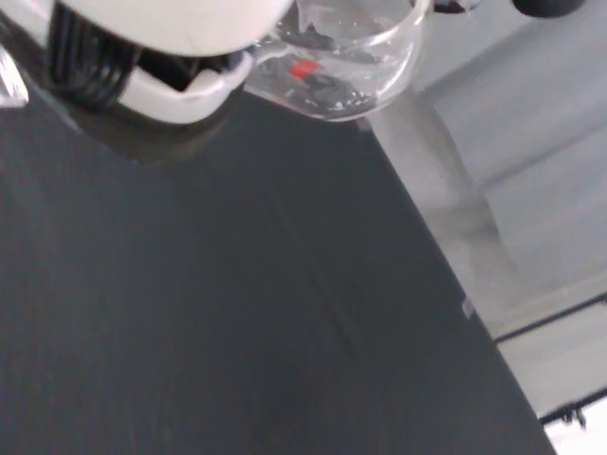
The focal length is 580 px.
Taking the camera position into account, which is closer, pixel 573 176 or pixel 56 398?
pixel 56 398

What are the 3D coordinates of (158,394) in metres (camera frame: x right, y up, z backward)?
(-0.091, -0.103, -0.360)

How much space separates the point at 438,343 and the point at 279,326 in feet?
0.890

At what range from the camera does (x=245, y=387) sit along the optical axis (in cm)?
41.6

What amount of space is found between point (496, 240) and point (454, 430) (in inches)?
22.74

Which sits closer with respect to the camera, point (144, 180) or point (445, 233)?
point (144, 180)

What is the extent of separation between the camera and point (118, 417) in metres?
0.333

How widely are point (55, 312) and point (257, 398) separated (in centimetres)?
15.8

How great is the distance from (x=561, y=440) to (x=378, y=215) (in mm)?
545

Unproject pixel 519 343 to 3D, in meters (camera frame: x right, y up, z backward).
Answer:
(0.636, -0.345, -1.745)

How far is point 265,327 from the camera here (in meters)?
0.459

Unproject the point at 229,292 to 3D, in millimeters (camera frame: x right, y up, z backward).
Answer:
(-59, -50, -448)

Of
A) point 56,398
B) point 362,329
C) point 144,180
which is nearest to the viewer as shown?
point 56,398

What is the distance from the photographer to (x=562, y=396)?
1.758 meters

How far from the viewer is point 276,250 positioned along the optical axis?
0.517 m

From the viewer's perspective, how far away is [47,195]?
1.196ft

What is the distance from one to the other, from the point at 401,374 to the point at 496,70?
64.8 cm

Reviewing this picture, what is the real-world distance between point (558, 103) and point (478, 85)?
0.135 m

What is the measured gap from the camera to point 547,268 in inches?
43.10

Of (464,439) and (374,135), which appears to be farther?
(374,135)

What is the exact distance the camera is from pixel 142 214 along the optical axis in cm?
41.6

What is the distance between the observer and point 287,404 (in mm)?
441

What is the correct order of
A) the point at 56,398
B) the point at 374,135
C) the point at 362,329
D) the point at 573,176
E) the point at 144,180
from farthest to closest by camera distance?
1. the point at 573,176
2. the point at 374,135
3. the point at 362,329
4. the point at 144,180
5. the point at 56,398
